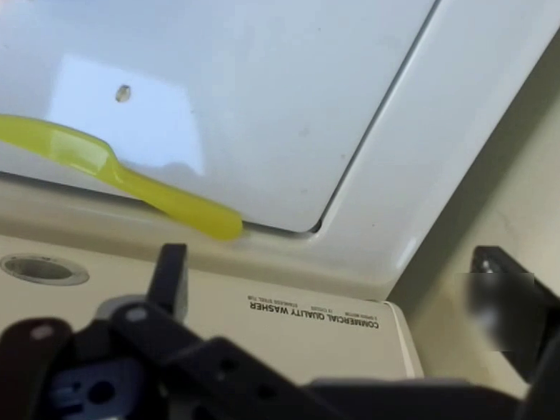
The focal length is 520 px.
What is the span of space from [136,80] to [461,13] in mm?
196

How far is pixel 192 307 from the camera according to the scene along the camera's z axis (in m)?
0.324

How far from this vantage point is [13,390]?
86 millimetres

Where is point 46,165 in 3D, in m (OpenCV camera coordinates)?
(-0.139, -0.027, 0.301)

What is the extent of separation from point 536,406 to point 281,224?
293 mm

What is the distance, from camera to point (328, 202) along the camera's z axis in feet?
1.245

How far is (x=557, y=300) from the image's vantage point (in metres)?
0.134

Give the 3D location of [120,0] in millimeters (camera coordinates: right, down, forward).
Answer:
(-82, -107, 260)

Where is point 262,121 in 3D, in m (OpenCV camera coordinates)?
(-0.011, -0.055, 0.322)

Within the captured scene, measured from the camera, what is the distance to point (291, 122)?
12.95 inches

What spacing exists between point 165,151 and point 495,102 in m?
0.220

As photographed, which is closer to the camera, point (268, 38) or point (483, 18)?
point (268, 38)

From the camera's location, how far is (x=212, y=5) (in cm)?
27.6

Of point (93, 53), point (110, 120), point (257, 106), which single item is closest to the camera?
point (93, 53)

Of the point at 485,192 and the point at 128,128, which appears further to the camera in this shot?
the point at 485,192

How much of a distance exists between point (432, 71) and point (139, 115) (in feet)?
0.602

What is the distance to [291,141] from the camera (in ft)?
1.104

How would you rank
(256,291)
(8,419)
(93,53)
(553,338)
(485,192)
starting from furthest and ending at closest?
1. (485,192)
2. (256,291)
3. (93,53)
4. (553,338)
5. (8,419)

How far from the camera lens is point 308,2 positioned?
0.291 metres

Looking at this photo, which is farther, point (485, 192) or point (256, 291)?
point (485, 192)

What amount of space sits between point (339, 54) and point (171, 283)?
0.735 feet

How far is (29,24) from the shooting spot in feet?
0.833
